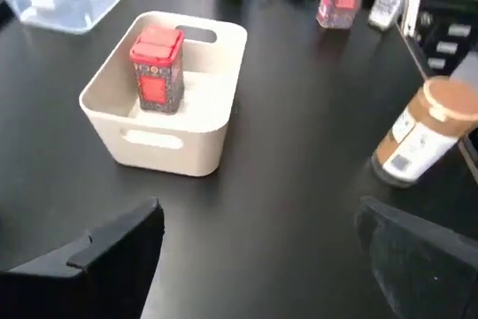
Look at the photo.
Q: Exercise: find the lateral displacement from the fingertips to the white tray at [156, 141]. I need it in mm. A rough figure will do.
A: 85 to the left
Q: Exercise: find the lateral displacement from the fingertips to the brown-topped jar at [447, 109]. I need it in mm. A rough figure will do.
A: 183 to the right
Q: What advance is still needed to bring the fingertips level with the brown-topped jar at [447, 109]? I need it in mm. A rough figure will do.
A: 161
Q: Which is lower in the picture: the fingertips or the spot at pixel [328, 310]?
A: the spot at pixel [328, 310]
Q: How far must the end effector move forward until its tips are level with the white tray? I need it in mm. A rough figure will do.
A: 172
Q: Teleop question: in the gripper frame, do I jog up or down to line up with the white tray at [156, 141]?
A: down
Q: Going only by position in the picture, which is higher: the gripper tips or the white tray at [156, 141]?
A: the white tray at [156, 141]
